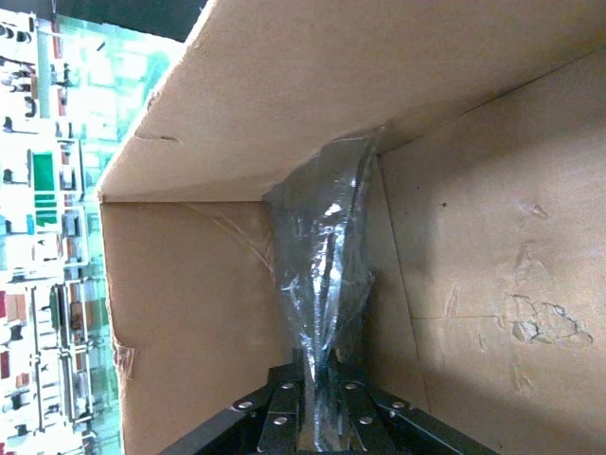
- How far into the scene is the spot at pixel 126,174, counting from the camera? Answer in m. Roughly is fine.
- 0.22 m
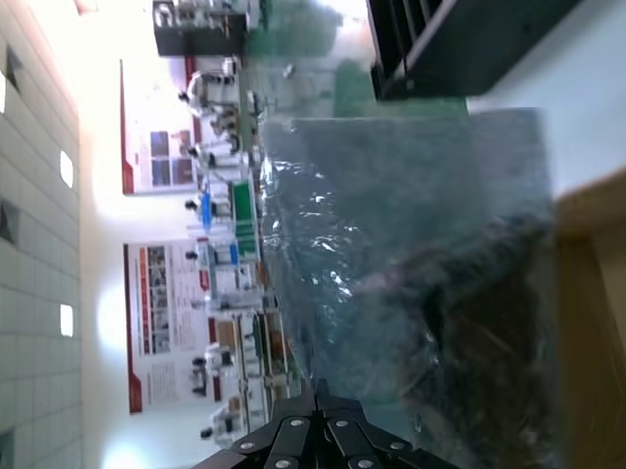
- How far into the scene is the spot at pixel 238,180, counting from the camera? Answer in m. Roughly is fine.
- 7.17 m
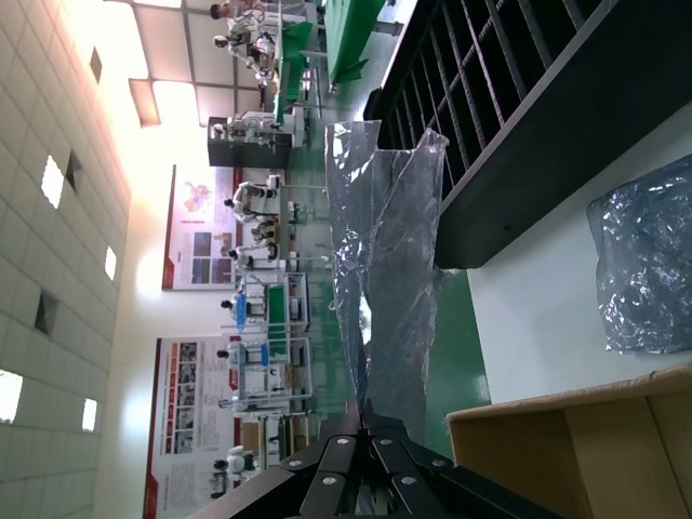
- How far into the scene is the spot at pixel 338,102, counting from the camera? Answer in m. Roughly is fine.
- 4.92 m
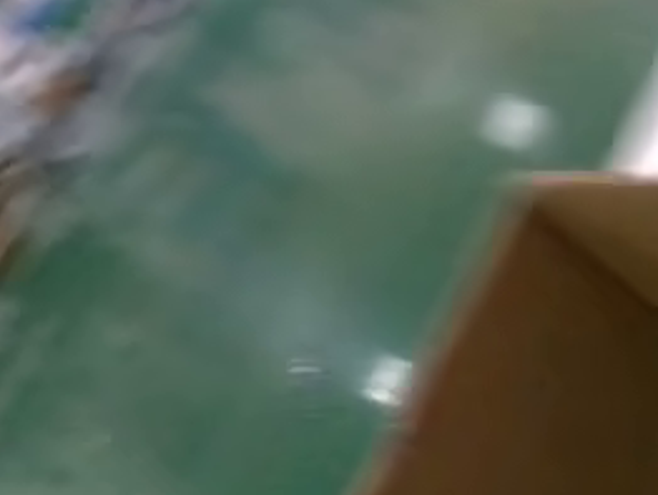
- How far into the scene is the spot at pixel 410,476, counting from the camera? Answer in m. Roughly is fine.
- 0.36 m
